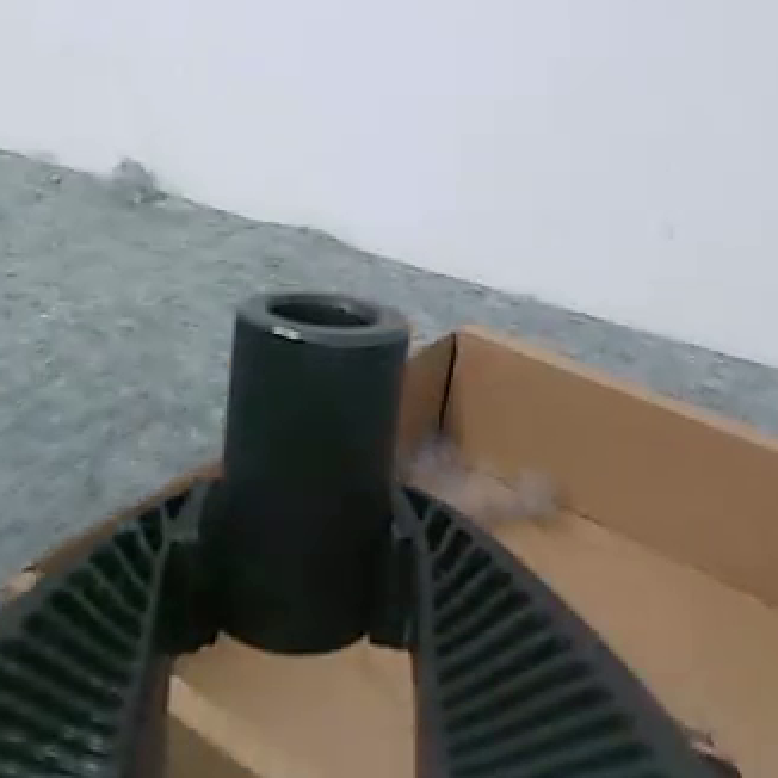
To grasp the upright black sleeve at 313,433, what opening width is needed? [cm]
About 1.8 centimetres across.

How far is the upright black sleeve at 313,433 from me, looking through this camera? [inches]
Estimated at 4.2 inches.

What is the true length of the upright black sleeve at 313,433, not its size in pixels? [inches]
1.5 inches.

